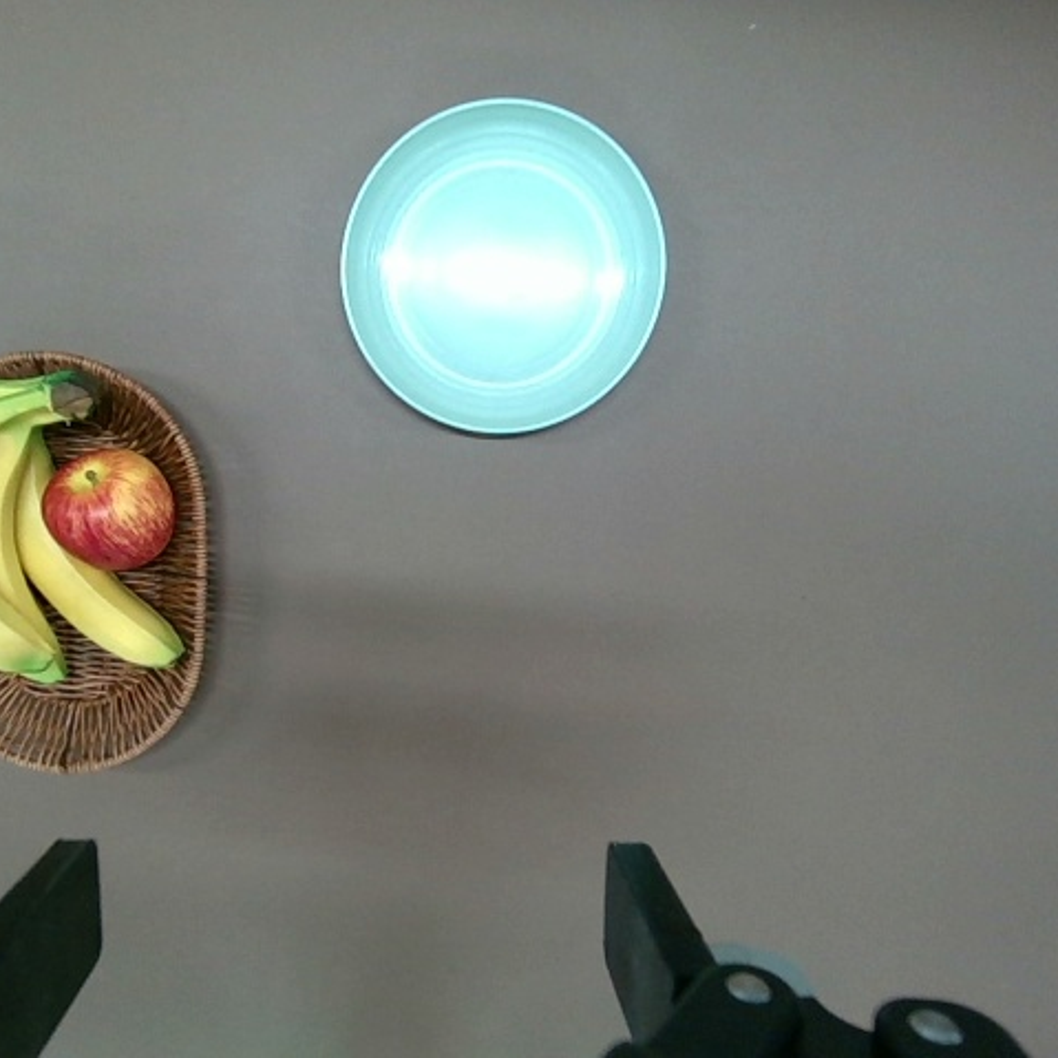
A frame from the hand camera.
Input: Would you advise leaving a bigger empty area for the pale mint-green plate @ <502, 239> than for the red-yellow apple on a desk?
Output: yes
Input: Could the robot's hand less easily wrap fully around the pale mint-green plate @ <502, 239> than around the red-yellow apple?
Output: yes
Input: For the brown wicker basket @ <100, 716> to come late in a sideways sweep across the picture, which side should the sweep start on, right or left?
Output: right
